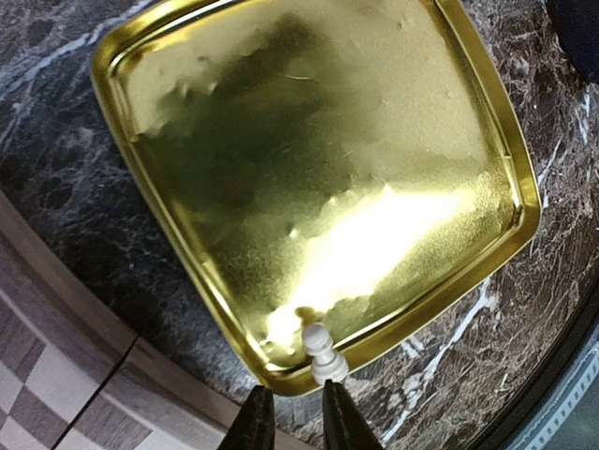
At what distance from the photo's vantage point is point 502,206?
0.150m

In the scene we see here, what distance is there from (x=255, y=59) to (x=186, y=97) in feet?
0.107

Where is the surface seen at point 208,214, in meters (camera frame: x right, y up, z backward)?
(-0.033, 0.005, -0.125)

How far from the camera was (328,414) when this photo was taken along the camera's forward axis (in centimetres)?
7.2

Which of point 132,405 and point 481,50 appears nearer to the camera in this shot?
point 132,405

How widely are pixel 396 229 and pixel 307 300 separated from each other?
0.051 m

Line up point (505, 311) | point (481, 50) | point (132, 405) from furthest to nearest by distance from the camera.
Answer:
point (505, 311)
point (481, 50)
point (132, 405)

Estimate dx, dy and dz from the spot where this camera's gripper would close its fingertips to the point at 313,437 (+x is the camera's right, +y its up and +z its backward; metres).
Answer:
(0.009, -0.061, -0.057)

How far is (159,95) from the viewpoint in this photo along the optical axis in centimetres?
11.7

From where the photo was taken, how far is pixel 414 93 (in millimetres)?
135

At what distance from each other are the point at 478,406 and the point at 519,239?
0.117m

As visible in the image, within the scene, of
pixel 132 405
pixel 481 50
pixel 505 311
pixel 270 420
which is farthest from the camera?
pixel 505 311

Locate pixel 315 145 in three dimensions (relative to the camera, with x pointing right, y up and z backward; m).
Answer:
(0.010, 0.033, -0.130)

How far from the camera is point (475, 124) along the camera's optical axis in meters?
0.142

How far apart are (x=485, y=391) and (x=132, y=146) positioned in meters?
0.245

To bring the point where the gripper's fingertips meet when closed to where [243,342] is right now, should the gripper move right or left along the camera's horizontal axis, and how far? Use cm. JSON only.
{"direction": "left", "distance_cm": 2.3}

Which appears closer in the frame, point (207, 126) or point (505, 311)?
point (207, 126)

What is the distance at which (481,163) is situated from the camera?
0.145 meters

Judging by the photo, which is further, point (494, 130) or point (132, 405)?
point (494, 130)

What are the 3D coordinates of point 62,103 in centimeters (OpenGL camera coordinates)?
(-10.3, 5.5, -11.2)

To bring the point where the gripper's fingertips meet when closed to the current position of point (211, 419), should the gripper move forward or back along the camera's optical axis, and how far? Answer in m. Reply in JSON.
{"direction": "forward", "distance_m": 0.022}

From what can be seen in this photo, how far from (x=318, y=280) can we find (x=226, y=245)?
42 mm

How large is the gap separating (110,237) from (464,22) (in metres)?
0.201

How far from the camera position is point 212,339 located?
0.135m

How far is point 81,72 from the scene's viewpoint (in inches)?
4.41

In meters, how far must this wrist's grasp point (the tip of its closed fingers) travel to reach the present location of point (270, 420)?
0.023

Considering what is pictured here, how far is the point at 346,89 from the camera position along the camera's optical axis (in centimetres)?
13.0
